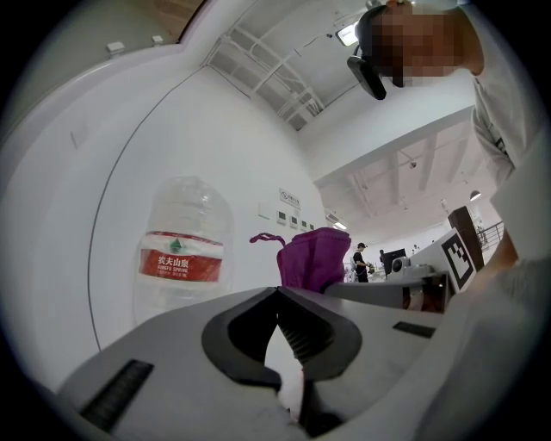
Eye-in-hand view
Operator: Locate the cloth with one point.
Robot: (309, 259)
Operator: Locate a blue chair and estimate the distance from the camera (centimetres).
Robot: no blue chair in this image
